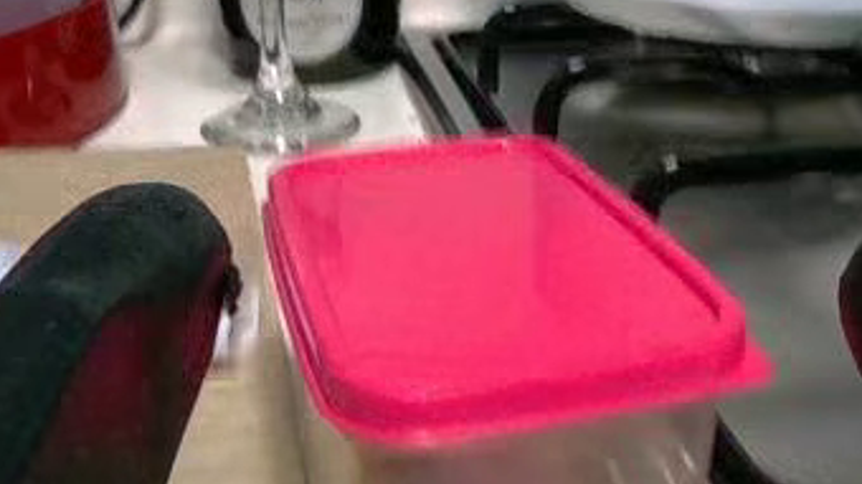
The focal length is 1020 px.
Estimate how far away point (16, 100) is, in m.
0.38
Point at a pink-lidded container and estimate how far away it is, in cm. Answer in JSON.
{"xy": [521, 353], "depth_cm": 13.8}
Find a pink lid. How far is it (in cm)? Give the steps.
Pixel: (475, 290)
Edges: (285, 316), (683, 253)
Span in the image = sqrt((683 - 285)**2 + (316 - 253)**2) = 403 px
Actual span ~ 6.2 cm
Depth = focal length * actual span / span in the image = 1020 * 6.2 / 403 = 15.7 cm
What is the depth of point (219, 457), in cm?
21.3
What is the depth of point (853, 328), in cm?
10.2
